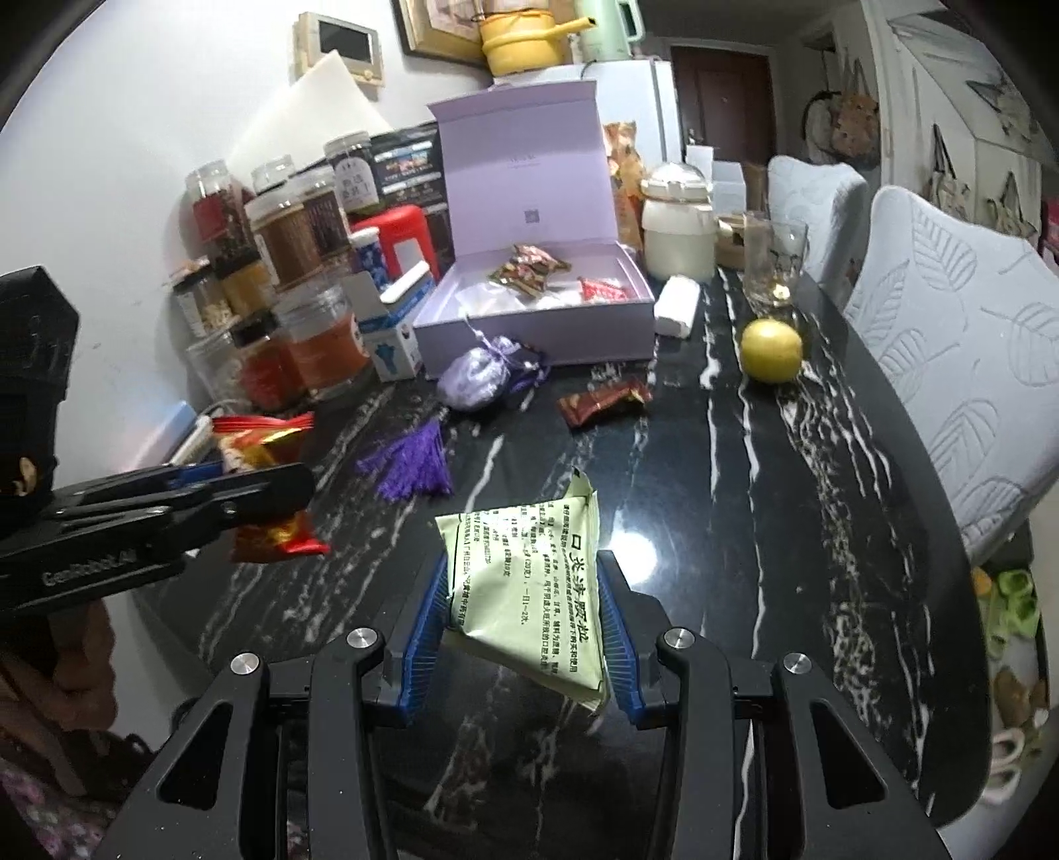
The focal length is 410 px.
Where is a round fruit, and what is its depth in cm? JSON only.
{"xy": [770, 347], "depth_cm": 27.4}
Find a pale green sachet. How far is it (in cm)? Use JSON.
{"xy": [523, 589], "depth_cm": 10.6}
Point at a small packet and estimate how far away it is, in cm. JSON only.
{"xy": [579, 410], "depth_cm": 30.4}
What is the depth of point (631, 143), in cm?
39.8
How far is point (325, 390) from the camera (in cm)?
39.3
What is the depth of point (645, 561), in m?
0.21
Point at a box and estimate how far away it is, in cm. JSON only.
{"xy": [527, 174], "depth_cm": 45.5}
